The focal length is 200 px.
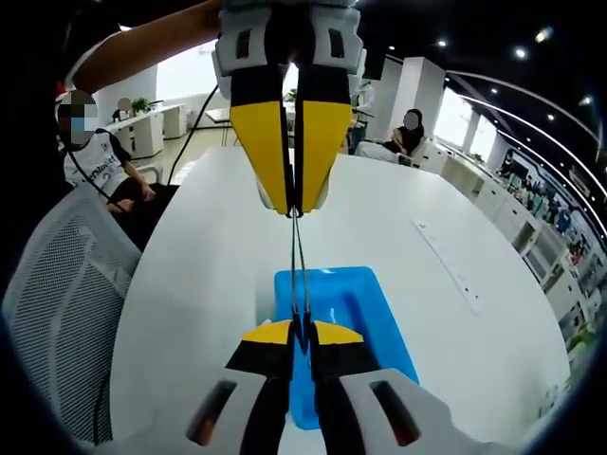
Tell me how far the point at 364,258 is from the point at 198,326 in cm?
27.5

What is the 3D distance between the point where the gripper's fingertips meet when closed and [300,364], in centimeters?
10.1

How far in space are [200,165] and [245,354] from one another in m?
0.606

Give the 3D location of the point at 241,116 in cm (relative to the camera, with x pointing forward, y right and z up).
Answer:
(6.6, -2.5, 4.5)

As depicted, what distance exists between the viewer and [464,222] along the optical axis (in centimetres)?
53.6

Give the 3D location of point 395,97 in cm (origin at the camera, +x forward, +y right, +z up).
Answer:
(344.4, 203.1, 304.1)

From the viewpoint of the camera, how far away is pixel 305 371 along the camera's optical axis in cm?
17.8

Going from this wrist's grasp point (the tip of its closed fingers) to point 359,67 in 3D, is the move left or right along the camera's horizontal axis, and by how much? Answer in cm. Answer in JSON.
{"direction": "right", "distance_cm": 2.3}

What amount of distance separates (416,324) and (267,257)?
249 mm

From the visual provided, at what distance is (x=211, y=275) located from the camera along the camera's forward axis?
25.6 centimetres

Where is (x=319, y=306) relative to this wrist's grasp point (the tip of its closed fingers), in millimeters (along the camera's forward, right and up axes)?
(120, 13, -34)

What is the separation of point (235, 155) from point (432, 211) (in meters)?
0.664

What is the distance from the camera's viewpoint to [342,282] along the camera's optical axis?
25.0cm

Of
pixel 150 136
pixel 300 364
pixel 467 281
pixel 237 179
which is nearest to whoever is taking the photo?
pixel 300 364

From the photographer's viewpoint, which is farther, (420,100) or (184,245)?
(420,100)

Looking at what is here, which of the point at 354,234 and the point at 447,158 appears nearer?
the point at 354,234

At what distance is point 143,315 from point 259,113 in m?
0.270

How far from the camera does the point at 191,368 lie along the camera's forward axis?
0.153 meters

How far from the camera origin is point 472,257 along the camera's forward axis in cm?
38.9

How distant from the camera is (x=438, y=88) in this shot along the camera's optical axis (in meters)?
2.818

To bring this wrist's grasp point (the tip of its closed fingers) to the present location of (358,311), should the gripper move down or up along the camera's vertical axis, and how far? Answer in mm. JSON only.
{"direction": "down", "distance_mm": 43}

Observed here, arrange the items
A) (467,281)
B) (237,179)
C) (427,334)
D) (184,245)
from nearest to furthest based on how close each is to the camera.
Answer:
(427,334), (184,245), (467,281), (237,179)

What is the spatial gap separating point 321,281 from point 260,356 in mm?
174

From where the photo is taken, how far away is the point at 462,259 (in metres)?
0.375

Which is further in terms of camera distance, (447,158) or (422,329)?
(447,158)

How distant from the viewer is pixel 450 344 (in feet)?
0.691

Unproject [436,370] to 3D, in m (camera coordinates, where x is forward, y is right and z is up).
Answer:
(0.180, 0.178, -0.189)
